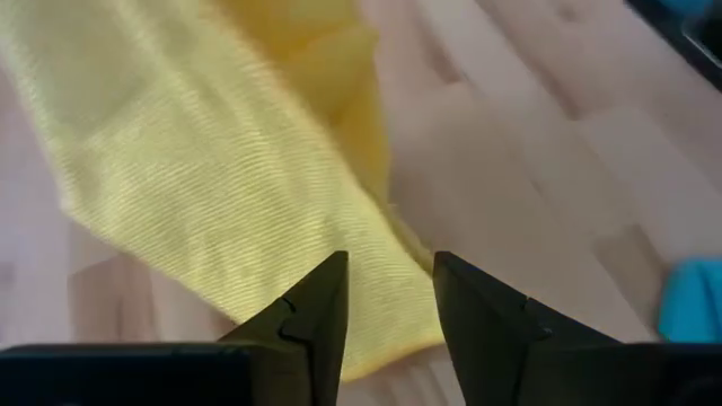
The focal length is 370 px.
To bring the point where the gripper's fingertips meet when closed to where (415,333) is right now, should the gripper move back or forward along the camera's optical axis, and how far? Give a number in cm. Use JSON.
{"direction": "forward", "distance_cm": 4.0}

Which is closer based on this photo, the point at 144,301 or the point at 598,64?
the point at 144,301

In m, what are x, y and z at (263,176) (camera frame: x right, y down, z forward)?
(-0.035, -0.011, 0.128)

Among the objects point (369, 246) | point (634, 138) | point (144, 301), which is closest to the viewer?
point (369, 246)

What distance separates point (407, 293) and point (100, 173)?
0.411 ft

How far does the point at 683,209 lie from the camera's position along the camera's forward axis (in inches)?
7.74

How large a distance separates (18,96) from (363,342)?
301mm

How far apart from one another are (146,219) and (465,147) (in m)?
0.171

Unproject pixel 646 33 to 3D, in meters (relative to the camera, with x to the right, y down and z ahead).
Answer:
(0.194, -0.118, 0.247)

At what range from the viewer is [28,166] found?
0.235 metres

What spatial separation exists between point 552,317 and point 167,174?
12.9cm

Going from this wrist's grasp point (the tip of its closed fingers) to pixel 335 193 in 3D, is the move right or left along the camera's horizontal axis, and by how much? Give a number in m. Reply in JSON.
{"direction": "left", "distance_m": 0.020}

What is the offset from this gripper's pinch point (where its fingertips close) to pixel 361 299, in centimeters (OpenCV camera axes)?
(-1.1, 1.7, 3.2)

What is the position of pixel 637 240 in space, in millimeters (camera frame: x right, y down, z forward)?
(145, 18, 191)

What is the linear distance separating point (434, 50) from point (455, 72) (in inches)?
0.95

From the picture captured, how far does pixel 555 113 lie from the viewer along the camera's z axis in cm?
22.6

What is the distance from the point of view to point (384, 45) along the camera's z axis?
258mm

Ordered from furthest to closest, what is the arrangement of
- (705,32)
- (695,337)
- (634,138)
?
(705,32) > (634,138) > (695,337)

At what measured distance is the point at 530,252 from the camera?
0.193m

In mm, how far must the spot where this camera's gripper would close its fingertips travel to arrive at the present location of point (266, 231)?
54

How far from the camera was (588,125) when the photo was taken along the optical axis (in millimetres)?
221

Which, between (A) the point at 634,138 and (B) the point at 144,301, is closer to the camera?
(B) the point at 144,301

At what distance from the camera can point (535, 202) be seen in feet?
0.668

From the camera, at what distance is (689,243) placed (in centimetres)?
18.9

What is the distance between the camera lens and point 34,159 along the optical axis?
0.237 metres

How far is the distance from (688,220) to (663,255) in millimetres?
27

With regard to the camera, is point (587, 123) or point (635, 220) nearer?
point (635, 220)
